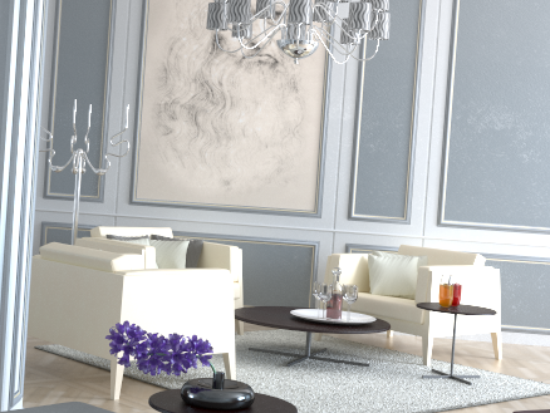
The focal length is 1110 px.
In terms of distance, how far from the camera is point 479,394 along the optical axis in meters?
5.58

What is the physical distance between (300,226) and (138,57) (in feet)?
5.17

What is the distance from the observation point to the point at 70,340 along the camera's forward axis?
16.6ft

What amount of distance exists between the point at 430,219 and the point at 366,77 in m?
1.03

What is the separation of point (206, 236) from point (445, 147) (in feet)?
5.53

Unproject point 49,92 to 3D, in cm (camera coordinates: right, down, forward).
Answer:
(-153, -77, 744)

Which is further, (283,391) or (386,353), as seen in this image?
(386,353)

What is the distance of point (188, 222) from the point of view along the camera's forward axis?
7.48 meters

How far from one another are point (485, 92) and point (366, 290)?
5.18 ft

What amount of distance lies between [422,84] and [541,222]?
1198mm

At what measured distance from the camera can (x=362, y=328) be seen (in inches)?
234

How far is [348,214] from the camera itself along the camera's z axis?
7.48 metres

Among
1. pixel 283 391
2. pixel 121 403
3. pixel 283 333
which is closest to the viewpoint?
pixel 121 403

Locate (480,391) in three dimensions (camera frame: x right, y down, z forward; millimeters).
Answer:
(1020, 922, 5684)

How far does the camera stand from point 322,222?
7481mm

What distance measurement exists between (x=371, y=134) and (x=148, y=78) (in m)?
1.53

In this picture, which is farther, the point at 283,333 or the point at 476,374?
the point at 283,333

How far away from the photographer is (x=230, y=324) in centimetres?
530

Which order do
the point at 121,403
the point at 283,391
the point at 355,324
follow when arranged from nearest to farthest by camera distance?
1. the point at 121,403
2. the point at 283,391
3. the point at 355,324

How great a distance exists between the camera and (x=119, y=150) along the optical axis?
24.5ft

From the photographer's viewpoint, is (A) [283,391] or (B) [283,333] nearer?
(A) [283,391]

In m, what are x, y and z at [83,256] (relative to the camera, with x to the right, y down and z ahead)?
(-0.88, 0.23, 5.06)

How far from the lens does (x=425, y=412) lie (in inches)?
199
